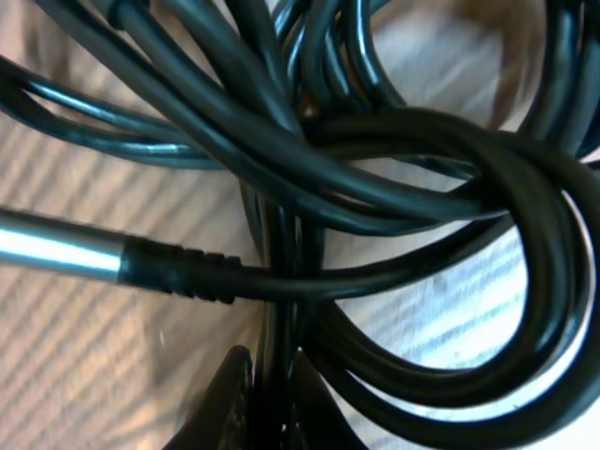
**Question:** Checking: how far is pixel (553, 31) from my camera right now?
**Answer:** 8.3 cm

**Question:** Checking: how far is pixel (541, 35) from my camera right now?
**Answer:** 8.9 cm

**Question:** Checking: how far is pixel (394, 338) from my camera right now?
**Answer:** 11.0 cm

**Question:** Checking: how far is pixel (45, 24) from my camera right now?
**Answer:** 9.8 cm

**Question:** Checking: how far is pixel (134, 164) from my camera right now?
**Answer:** 10.5 cm

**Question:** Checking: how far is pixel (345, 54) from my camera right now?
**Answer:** 9.0 cm

